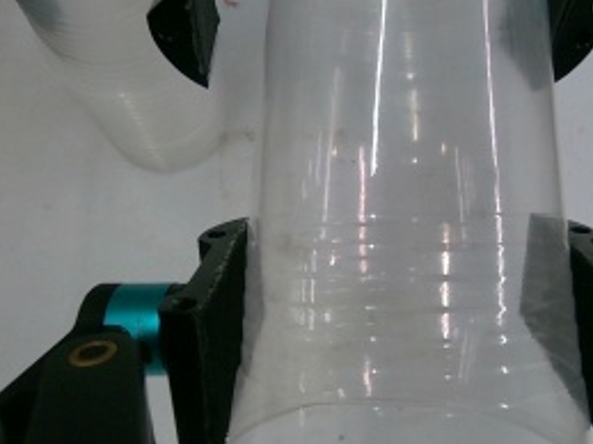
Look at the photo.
Query: Report the depth value at the point at 257,3. I need it in cm.
Result: It's 31.9 centimeters away.
Query: Let me check the distance from the point at 88,56 to the point at 1,24. I need it in cm.
Result: The distance is about 16.3 centimeters.
Query: How far is the point at 37,12 from where the picture was taken, in cm?
Result: 17.6 centimeters.
